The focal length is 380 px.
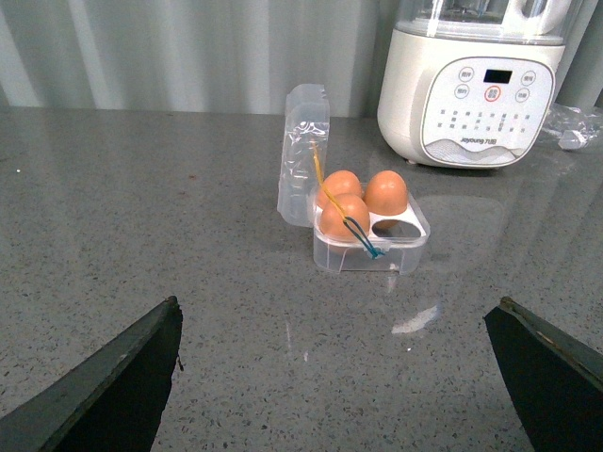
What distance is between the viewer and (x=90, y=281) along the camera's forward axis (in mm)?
299

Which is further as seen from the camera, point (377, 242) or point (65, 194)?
point (65, 194)

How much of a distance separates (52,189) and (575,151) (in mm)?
780

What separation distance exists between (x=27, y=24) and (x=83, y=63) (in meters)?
0.094

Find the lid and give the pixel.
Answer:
(303, 155)

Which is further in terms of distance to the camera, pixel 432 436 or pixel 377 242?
pixel 377 242

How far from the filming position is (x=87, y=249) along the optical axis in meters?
0.335

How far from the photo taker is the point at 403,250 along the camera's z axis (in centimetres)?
31.0

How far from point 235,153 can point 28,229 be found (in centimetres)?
27.4

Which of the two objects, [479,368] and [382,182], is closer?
[479,368]

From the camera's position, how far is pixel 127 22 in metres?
0.634

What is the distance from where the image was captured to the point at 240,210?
0.405 meters

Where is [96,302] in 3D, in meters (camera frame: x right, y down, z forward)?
(-0.153, 0.053, 0.279)

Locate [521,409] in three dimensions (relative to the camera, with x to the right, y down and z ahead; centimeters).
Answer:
(5.2, 4.2, 8.8)

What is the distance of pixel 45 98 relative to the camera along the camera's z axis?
696 mm

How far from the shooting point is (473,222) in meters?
0.410

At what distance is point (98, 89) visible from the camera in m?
0.692

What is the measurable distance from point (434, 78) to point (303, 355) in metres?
0.358
